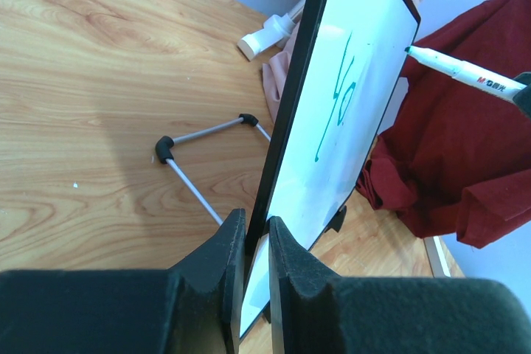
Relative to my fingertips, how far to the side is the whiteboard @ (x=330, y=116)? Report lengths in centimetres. Right by 3.5 centimeters
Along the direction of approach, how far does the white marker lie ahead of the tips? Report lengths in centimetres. Approx. 7.5 centimeters
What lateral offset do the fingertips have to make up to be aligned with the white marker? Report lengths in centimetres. Right by 11.1 centimeters
